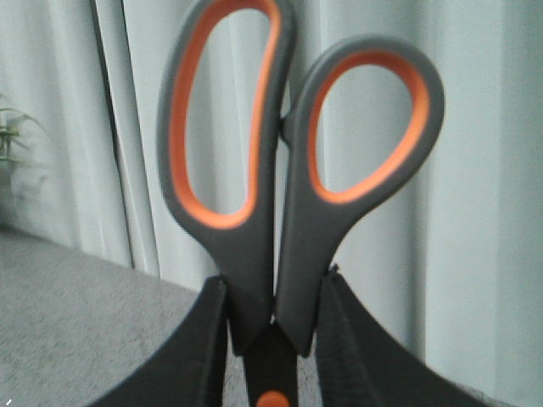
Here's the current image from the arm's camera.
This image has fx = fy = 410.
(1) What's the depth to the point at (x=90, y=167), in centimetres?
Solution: Estimated at 71.0 cm.
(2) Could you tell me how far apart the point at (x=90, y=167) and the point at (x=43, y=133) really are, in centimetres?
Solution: They're about 15.9 cm apart.
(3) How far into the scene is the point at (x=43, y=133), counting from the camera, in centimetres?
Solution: It's about 78.8 cm away.
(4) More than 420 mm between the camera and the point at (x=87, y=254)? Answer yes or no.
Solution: Yes.
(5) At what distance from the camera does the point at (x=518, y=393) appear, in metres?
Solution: About 0.423 m from the camera.
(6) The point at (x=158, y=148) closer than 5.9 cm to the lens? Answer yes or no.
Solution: No.
